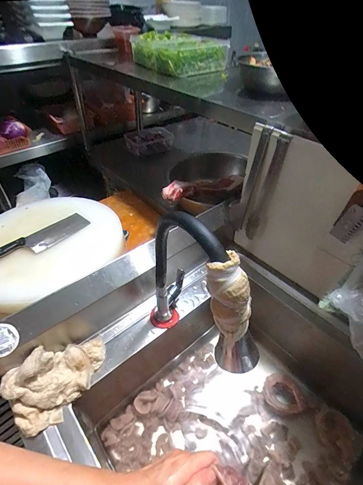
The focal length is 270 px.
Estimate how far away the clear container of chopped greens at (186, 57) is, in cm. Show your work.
Edge pixels: (131, 48), (228, 60)
True size ≈ 27.6 cm
Apparent size = √((228 − 131)² + (60 − 48)²) = 98 px
Depth = focal length × true size / apparent size = 270 × 27.6 / 98 = 76.0 cm
